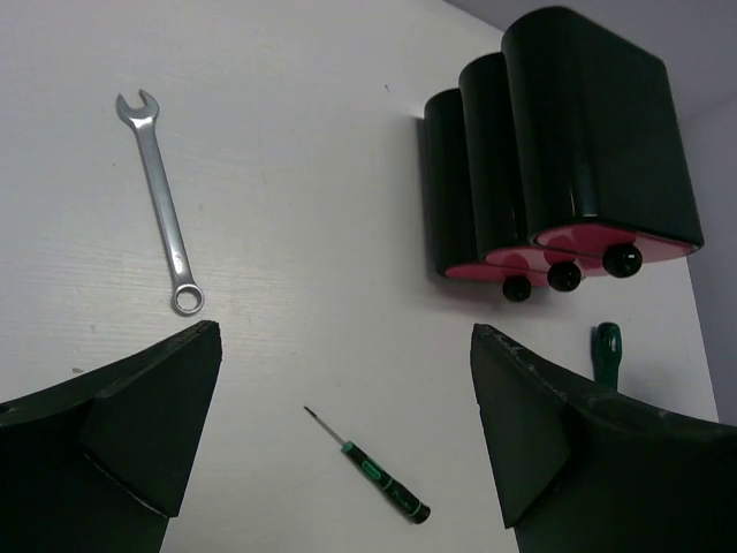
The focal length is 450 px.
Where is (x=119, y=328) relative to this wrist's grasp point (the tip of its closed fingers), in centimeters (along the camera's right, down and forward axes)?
(-16.9, 1.8, 17.6)

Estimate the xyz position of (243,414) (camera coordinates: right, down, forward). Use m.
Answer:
(-0.091, 0.104, 0.354)

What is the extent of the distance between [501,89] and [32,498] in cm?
43.4

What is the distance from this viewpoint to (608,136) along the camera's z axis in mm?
357

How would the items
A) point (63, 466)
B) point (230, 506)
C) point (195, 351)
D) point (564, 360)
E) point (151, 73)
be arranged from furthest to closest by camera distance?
point (564, 360) → point (151, 73) → point (230, 506) → point (195, 351) → point (63, 466)

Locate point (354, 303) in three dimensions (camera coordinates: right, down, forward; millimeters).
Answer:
(-5, 21, 423)

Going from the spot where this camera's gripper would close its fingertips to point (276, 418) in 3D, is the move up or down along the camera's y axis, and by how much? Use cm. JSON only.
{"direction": "down", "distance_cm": 9.5}

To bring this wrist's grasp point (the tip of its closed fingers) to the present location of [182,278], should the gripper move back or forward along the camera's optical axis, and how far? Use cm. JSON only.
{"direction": "forward", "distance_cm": 20.2}

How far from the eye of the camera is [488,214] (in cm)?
39.6

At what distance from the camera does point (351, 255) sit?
17.10 inches

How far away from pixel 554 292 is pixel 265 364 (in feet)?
1.242

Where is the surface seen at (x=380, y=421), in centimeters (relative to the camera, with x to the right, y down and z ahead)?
(1.9, 12.7, 41.0)

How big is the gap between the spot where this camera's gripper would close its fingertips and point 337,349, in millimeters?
260

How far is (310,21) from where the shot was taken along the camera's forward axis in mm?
471

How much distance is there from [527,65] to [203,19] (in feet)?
0.959

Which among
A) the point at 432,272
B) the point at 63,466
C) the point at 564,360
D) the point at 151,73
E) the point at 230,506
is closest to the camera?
the point at 63,466

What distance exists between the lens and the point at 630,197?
0.353m

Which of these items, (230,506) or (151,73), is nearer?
(230,506)

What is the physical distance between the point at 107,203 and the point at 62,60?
119 mm

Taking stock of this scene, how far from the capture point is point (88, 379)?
0.094 metres

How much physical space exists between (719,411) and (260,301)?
776 millimetres

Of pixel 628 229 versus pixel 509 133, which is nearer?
pixel 628 229

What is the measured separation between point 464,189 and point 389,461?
0.265 meters

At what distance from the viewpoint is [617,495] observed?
0.063 meters

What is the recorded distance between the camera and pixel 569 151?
0.344 m

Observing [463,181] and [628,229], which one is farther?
[463,181]

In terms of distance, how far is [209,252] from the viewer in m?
0.369
